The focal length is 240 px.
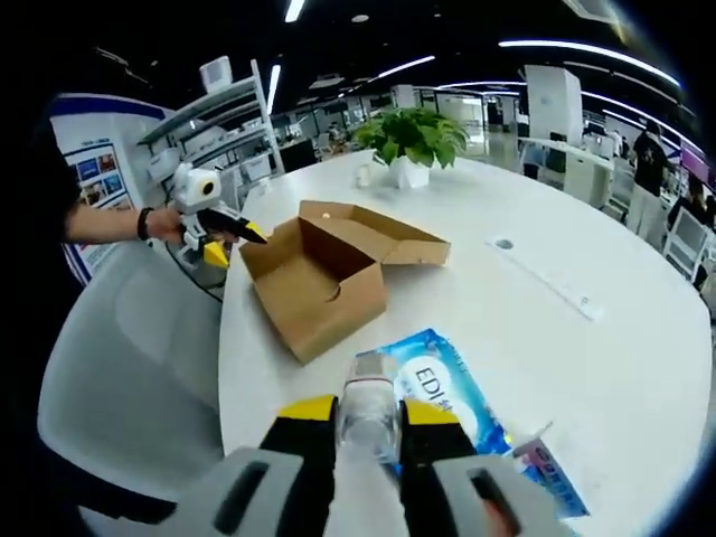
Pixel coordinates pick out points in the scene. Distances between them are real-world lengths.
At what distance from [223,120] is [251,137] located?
1.451m

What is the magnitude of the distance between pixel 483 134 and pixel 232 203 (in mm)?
5764

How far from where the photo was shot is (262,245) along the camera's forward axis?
1.543 feet

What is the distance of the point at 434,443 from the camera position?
0.218 feet

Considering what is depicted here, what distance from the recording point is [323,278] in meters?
0.448

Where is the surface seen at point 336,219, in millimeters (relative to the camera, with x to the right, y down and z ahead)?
(-77, -164, 551)

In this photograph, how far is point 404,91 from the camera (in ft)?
15.069

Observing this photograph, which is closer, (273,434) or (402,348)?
(273,434)

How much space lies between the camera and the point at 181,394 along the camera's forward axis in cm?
24.3

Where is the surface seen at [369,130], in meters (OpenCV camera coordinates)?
(0.005, -0.529, 0.666)

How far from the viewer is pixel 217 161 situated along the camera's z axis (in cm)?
318.8

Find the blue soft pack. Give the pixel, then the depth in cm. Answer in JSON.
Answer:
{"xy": [448, 392], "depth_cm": 21.2}

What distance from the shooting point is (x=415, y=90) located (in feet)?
14.782

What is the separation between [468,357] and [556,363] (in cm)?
13.4

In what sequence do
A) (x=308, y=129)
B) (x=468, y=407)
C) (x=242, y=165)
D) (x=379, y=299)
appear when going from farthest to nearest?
(x=308, y=129) > (x=242, y=165) > (x=379, y=299) > (x=468, y=407)

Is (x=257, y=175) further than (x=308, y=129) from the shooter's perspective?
No

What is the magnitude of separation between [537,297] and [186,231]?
0.576 meters

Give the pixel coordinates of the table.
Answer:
[582,369]

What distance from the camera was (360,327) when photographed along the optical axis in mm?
345
